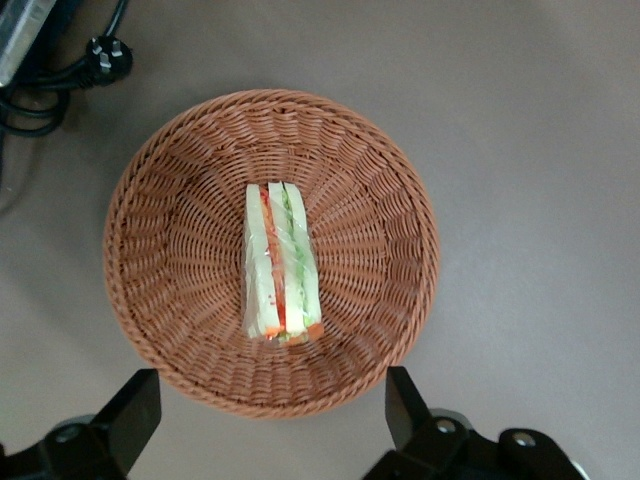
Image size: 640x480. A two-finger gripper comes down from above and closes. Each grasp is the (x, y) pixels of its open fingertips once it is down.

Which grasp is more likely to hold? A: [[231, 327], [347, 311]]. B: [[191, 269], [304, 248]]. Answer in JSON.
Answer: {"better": "A", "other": "slips"}

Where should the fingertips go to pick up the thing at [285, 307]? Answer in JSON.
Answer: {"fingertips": [[244, 300], [331, 292]]}

